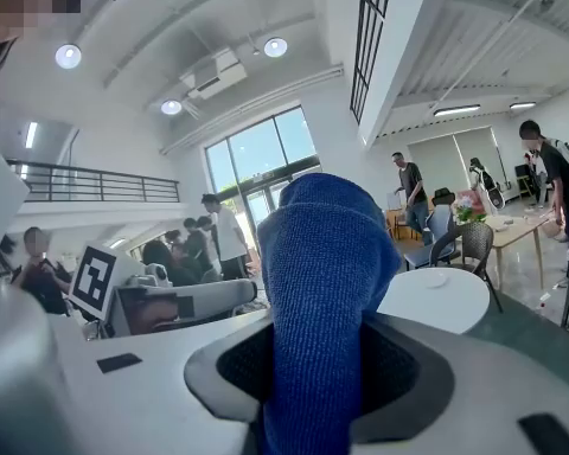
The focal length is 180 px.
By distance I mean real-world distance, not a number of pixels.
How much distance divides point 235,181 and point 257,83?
299.7 cm

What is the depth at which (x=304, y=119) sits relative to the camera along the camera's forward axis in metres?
4.721

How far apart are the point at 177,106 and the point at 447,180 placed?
7.548 meters

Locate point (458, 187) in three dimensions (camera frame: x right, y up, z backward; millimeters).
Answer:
(4717, 1085, -3428)

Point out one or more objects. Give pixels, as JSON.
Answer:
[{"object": "blue knitted cloth", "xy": [323, 267]}]

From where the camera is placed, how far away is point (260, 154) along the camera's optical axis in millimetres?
5256

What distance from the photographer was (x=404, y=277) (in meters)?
0.721

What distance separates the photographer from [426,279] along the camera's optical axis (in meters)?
0.616

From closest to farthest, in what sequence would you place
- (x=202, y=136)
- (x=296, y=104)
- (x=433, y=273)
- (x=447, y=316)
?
1. (x=447, y=316)
2. (x=433, y=273)
3. (x=296, y=104)
4. (x=202, y=136)

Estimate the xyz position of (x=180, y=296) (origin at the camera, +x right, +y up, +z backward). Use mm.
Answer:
(-99, -65, -158)

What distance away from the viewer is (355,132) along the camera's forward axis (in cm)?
413.1

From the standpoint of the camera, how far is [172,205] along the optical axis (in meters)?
5.368

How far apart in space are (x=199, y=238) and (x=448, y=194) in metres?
4.991

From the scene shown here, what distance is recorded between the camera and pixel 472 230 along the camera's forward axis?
0.852 metres

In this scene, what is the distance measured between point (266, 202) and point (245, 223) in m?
0.908

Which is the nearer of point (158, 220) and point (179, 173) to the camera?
point (158, 220)

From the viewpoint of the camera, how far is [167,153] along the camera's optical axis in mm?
5500

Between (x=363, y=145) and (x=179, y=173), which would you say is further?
(x=179, y=173)
